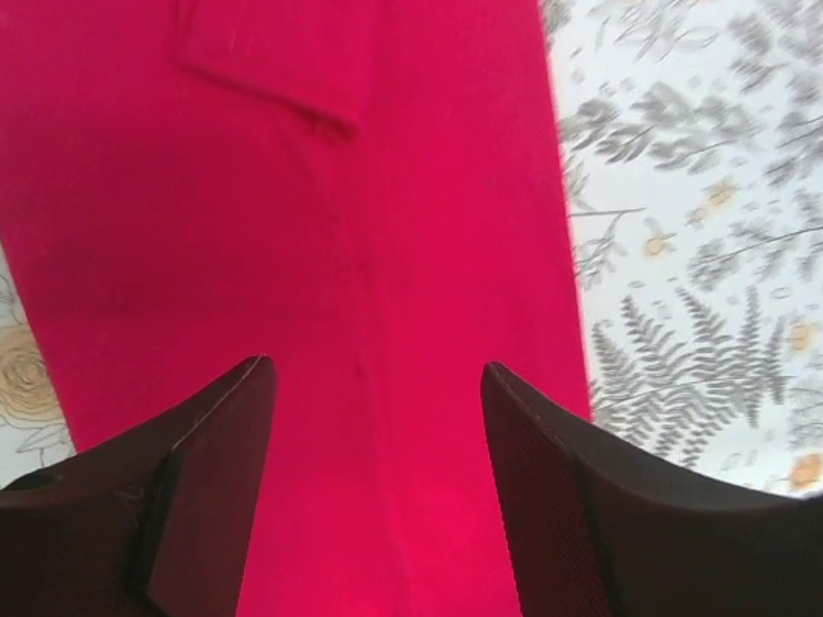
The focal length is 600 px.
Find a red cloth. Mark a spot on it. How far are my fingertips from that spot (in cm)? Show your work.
Where the fingertips would meet: at (372, 374), depth ≈ 14.9 cm
Red cloth: at (273, 144), depth ≈ 21.6 cm
Forward = object depth - fingertip depth = 21.6 - 14.9 = 6.7 cm
Right of the fingertips ≈ -3.6 cm
Down from the fingertips ≈ -7.5 cm
Straight-line distance = sqrt(forward^2 + right^2 + down^2) = sqrt(6.7^2 + (-3.6)^2 + (-7.5)^2) = 10.7 cm
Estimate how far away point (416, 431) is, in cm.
24.8
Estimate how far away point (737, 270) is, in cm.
28.8
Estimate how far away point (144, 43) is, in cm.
20.0
